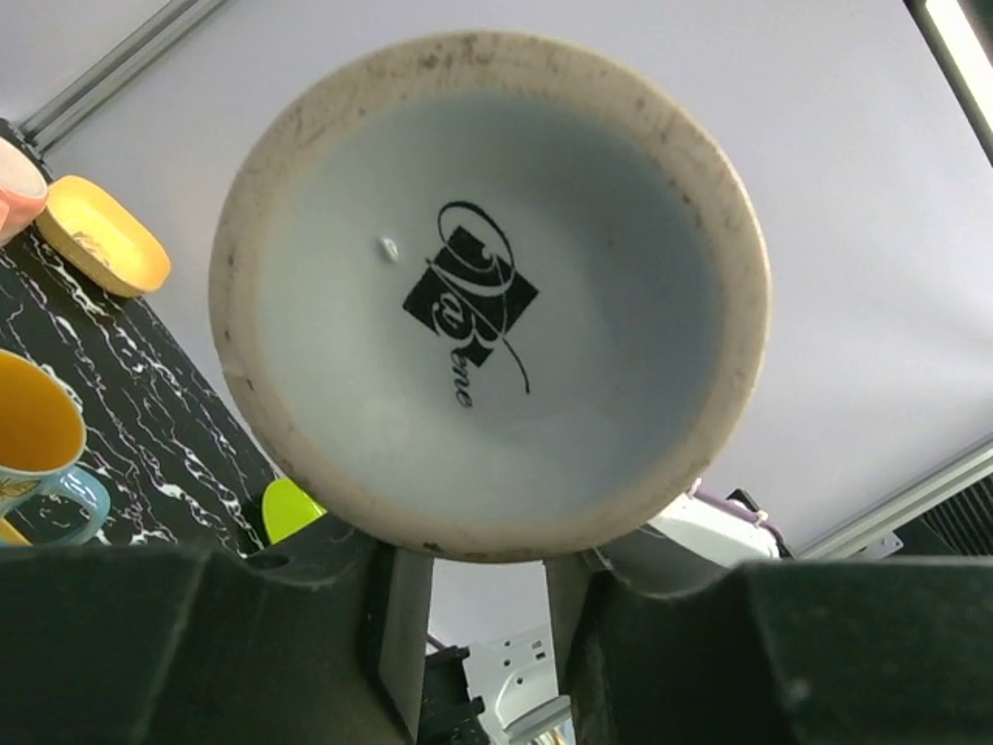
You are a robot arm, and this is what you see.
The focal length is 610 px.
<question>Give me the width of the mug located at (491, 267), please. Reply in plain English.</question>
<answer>Width-wise, the mug located at (491, 267) comes in at 6.8 cm.</answer>
